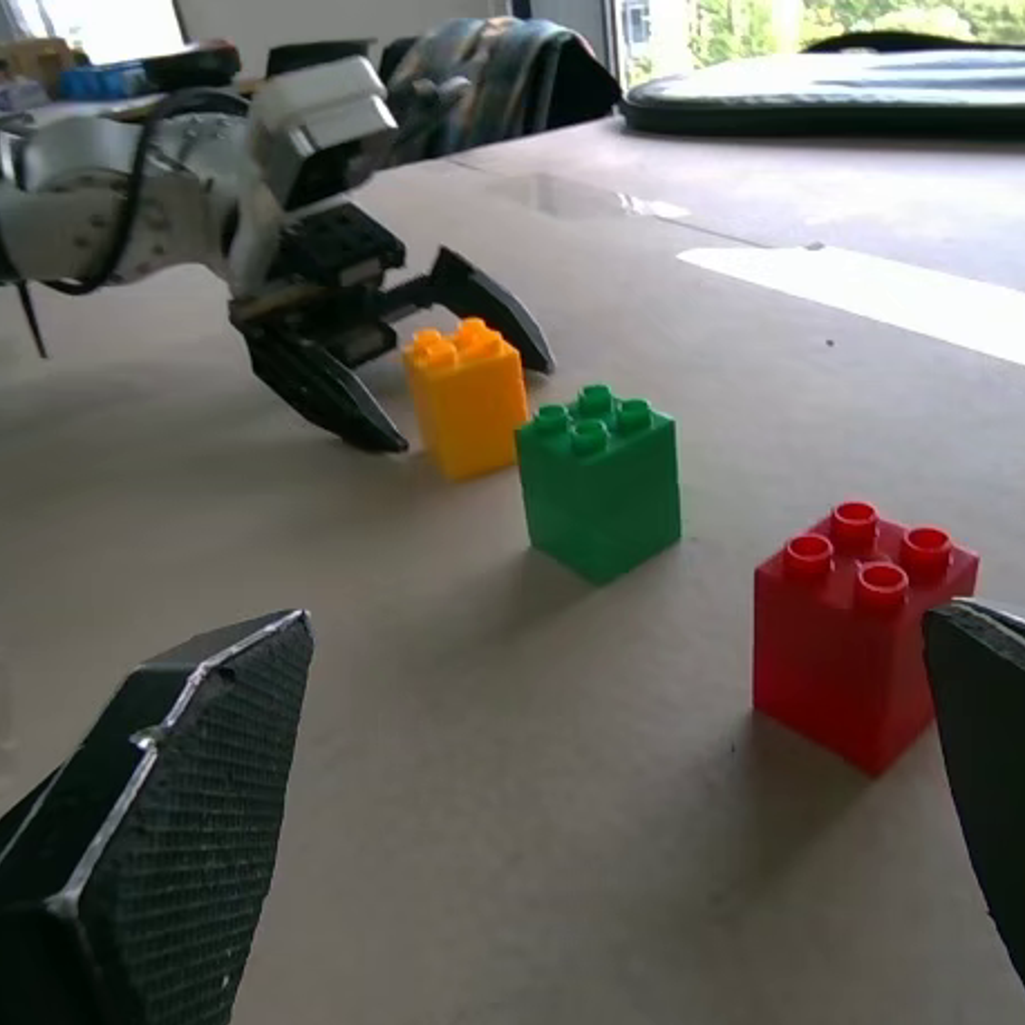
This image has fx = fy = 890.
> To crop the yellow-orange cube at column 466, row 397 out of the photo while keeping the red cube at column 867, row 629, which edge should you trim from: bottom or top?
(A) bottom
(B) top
(B) top
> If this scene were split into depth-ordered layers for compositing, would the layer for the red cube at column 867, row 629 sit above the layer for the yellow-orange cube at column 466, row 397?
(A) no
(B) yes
(B) yes
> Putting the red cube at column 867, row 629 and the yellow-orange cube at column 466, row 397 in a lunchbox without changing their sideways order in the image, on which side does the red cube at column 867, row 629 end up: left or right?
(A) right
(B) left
(A) right
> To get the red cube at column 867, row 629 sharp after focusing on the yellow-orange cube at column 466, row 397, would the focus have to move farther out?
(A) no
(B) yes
(A) no
